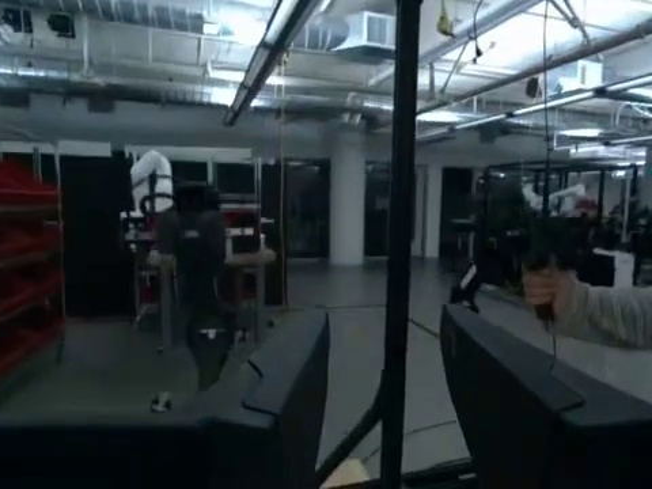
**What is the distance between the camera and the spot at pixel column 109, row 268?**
162.7 in

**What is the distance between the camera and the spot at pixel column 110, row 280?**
163.0 in

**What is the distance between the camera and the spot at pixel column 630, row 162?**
188.1 in

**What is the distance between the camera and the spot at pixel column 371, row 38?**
155.8 in

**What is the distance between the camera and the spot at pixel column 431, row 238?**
197.4 in

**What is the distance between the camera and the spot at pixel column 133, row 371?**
135.8 in

